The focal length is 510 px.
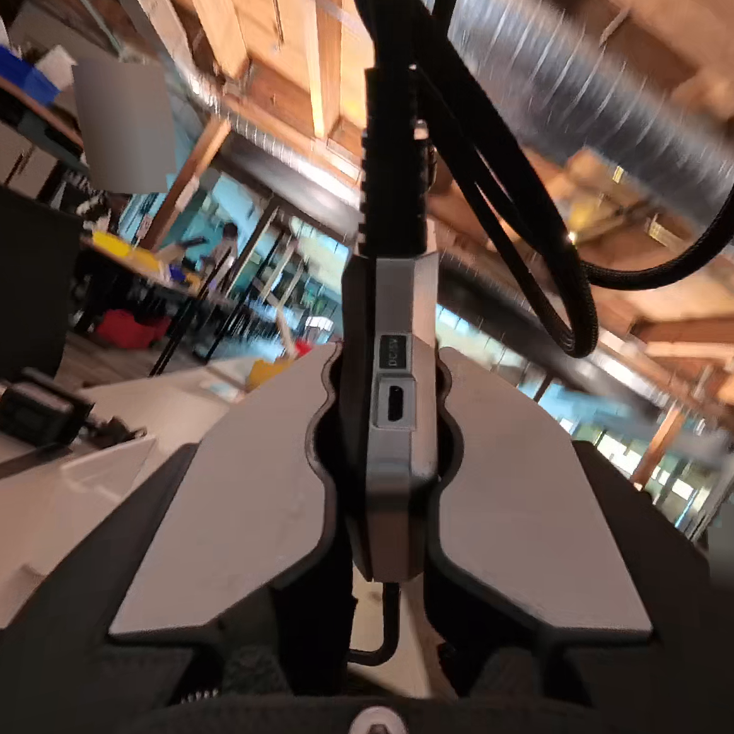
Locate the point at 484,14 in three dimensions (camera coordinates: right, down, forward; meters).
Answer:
(0.534, -1.569, 2.306)

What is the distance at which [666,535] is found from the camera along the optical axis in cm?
7.2

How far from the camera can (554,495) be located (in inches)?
3.15

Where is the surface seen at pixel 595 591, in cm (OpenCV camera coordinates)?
(3.1, 3.0, 6.5)

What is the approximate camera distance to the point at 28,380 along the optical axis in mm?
738

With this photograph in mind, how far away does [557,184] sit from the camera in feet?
14.818

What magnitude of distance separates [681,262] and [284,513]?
128mm

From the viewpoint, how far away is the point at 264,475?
0.087m

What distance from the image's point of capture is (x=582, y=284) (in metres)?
0.110

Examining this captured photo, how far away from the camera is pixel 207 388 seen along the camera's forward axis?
1715mm

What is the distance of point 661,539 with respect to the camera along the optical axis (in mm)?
71

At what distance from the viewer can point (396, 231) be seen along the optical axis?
9.9 centimetres

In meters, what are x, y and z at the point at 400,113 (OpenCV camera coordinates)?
(0.006, -0.045, 0.092)

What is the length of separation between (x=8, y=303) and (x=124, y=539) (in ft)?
3.811
